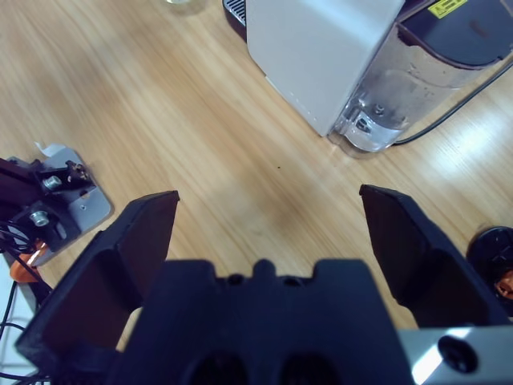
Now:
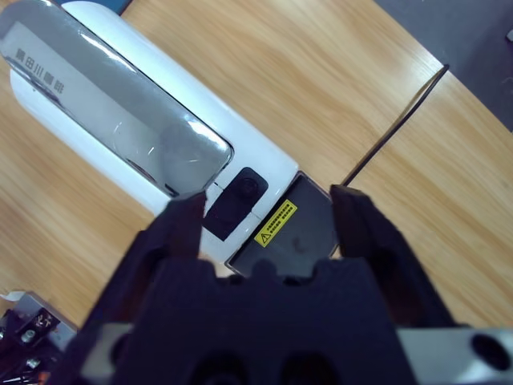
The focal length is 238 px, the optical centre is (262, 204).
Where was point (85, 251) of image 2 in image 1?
[155, 121]
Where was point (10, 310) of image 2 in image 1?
[39, 162]
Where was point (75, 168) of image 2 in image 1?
[175, 46]
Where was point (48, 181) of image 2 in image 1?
[143, 51]
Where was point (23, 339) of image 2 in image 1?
[45, 183]
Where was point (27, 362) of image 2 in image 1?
[33, 211]
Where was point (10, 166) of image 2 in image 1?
[111, 33]
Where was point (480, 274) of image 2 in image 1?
out of view
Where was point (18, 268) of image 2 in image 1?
[72, 123]
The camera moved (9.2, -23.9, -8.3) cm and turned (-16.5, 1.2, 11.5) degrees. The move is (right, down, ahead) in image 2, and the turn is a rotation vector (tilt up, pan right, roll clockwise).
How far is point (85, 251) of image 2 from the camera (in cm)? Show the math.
In image 1: (155, 121)
Lens distortion: small
Corrected for the turn = (155, 121) rotated by (16.5, -1.2, -11.5) degrees = (108, 61)
Shift in y = 61 − 251 = -190 px
Pixels from centre = 61 − 204 = -143 px
Depth = (focal length × move down − pixels from centre × move ahead) ÷ shift = (238 × (-23.9) − (-143) × (-8.3)) ÷ (-190) = (-5688.2 − 1186.9) ÷ (-190) = -6875.1 ÷ (-190) = 36.2 cm
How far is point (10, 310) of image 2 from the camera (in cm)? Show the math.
In image 1: (39, 162)
Lens distortion: too large to triangulate
Depth ≈ 34.8 cm
